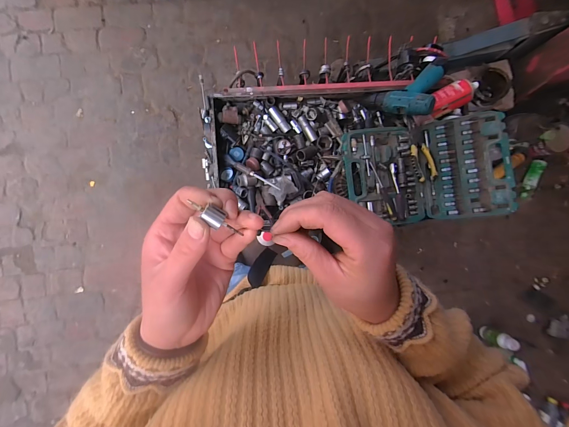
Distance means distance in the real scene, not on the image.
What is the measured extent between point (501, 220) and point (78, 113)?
2.184 m

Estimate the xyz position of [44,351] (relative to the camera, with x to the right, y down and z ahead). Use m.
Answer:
(-1.143, 0.656, 1.346)

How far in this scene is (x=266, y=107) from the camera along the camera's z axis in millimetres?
753

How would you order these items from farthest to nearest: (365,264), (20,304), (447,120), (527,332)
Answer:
1. (527,332)
2. (20,304)
3. (447,120)
4. (365,264)

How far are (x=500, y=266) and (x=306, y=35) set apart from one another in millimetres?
1613

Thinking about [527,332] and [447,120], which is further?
[527,332]

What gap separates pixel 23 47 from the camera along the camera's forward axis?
1.382m

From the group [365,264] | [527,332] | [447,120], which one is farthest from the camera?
[527,332]

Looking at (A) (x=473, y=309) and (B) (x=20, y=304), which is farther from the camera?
(A) (x=473, y=309)

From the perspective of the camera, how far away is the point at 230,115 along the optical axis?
2.393 feet

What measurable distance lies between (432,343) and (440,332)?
12mm

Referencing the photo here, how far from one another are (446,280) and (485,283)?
0.325m

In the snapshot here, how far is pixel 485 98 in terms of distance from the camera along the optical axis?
1.156 m

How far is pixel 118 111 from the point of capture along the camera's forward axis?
1384 mm

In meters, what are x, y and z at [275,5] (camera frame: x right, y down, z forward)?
(-0.044, -1.015, 1.377)

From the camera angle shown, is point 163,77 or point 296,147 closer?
point 296,147

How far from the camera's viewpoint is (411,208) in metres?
0.709

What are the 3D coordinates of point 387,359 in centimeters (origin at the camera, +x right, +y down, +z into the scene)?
(9.7, 13.7, 26.5)

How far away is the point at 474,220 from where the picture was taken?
1442 millimetres

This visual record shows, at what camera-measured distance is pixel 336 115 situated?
76.6 cm

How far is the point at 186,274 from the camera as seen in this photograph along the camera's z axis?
0.674ft

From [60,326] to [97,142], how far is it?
2.979ft

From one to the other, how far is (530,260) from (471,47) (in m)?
1.139
